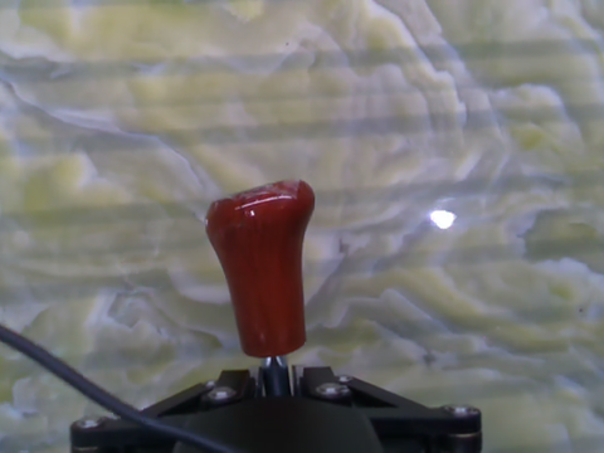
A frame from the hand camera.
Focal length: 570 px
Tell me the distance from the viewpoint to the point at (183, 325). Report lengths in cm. 31.6
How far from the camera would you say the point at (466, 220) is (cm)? 33.8
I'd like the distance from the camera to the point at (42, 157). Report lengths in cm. 30.6
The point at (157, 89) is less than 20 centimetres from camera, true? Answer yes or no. no
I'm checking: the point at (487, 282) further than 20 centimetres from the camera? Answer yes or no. yes
